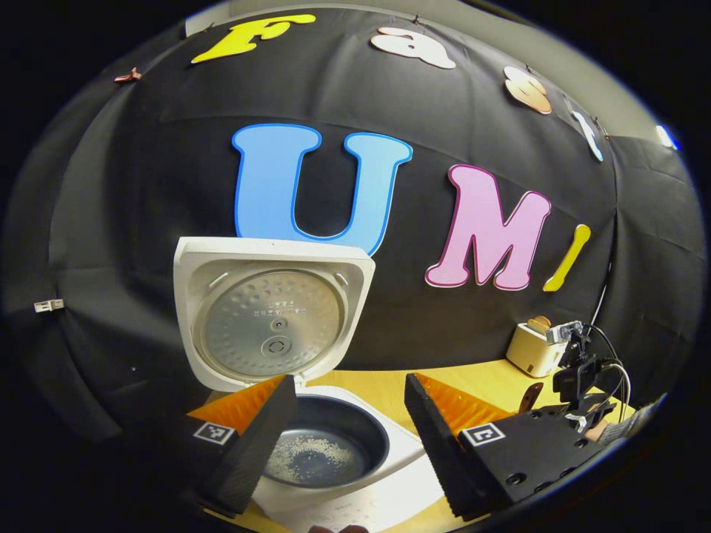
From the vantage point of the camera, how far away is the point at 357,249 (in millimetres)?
312

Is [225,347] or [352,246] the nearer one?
[225,347]

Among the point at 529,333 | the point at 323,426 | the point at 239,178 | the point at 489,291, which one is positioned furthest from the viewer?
the point at 529,333

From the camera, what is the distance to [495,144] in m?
0.406

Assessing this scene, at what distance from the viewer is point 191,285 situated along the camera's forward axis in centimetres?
18.6

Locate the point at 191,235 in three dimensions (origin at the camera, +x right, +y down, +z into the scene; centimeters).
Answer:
(-31.3, -7.1, 37.2)

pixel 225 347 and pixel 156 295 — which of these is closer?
pixel 225 347

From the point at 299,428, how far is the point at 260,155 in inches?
21.15

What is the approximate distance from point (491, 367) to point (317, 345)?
27.24 inches

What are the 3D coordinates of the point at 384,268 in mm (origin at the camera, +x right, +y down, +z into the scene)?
(57, 4, 470)

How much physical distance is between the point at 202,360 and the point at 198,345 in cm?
3.0

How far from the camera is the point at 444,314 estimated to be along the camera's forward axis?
554 millimetres

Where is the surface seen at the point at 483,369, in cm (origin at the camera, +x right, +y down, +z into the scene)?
(44.0, 39.6, 65.3)

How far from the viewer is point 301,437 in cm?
28.7

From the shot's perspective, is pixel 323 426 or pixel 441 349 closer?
pixel 323 426

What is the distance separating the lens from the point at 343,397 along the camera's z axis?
321mm

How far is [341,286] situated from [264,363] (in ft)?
0.532

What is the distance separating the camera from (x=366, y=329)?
53.5cm

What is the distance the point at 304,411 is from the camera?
0.979 feet

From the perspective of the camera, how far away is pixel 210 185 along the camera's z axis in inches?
13.79

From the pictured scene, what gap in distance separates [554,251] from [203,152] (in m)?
0.915

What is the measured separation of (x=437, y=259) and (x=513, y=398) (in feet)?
1.783

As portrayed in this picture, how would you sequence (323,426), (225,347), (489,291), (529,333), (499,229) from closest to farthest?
(225,347)
(323,426)
(499,229)
(489,291)
(529,333)
